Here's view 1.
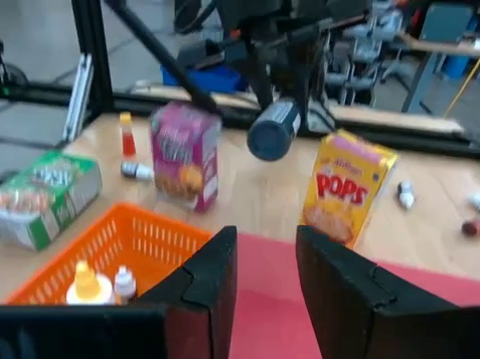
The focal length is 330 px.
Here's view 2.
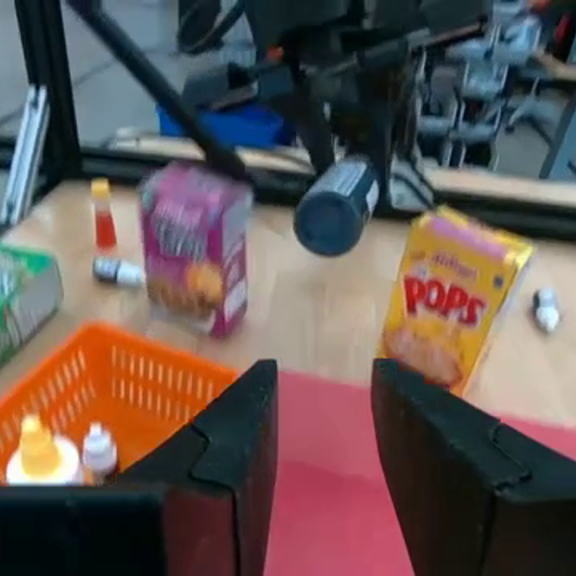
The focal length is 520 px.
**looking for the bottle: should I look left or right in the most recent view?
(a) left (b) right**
(a) left

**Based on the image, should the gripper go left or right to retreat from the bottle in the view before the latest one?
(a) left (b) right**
(b) right

